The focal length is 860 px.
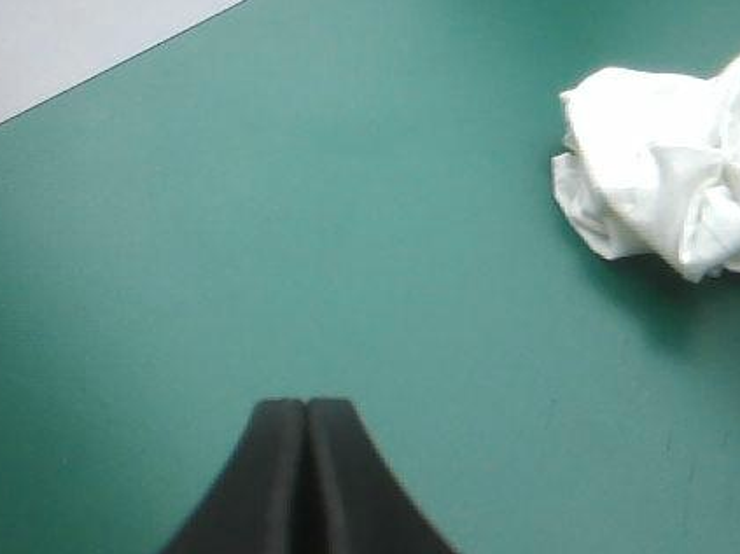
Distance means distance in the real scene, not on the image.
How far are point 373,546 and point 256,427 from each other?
29mm

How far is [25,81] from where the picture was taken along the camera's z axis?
1.935m

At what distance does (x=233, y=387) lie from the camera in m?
0.554

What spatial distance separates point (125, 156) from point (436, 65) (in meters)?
0.257

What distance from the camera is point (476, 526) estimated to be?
504mm

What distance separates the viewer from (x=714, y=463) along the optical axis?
0.517m

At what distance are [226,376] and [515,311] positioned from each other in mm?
192

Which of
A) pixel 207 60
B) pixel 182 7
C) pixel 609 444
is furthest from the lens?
pixel 182 7

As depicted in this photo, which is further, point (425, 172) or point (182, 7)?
point (182, 7)

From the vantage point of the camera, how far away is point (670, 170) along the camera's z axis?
0.542 m

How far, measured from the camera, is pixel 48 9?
205.5 centimetres

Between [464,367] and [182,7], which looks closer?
[464,367]

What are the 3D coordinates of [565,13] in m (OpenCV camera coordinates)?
(0.158, -0.215, 0.710)

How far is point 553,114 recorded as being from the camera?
0.656m

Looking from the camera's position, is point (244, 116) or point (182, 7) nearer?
point (244, 116)

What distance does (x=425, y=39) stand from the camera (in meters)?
0.705

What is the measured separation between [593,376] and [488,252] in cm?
10.7

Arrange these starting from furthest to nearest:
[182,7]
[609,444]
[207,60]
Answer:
[182,7]
[207,60]
[609,444]

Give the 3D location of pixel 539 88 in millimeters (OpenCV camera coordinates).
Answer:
(129, -145, 670)

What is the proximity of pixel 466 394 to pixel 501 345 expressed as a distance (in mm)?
41

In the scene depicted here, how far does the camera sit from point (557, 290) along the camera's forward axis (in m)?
0.579

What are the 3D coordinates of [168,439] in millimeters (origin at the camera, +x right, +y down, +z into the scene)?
(-125, 102, 538)

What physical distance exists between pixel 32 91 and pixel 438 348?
1650mm
